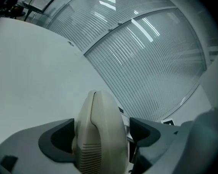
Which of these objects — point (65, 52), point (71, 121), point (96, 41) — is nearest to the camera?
point (71, 121)

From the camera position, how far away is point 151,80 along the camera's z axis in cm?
46.4

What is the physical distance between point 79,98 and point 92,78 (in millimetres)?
209

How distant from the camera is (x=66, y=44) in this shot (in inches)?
12.61

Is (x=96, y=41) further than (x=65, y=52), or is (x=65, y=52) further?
(x=96, y=41)

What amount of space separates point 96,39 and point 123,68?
36.1 centimetres

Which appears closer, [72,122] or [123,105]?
[72,122]

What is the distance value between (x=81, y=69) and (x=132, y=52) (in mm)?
429

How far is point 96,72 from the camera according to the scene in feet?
1.645

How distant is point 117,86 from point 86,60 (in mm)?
361

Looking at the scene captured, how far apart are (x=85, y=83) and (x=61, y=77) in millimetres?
115

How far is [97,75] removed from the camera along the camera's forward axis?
46.3 centimetres

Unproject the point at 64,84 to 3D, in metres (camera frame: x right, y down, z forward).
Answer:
(-0.135, -0.010, 0.148)

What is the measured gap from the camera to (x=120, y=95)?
0.541 meters

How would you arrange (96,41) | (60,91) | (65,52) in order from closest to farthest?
(60,91) < (65,52) < (96,41)

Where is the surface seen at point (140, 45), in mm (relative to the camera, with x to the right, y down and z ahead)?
(275, -359, 418)

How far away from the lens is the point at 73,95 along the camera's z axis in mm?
156

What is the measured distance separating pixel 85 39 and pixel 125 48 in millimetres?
387

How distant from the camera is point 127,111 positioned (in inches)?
22.06

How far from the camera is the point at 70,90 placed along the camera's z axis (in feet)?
0.514

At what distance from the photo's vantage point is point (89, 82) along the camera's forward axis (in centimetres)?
29.1

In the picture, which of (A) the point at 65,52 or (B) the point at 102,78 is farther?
(B) the point at 102,78

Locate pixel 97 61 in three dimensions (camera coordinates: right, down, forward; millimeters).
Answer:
(-102, -237, 503)
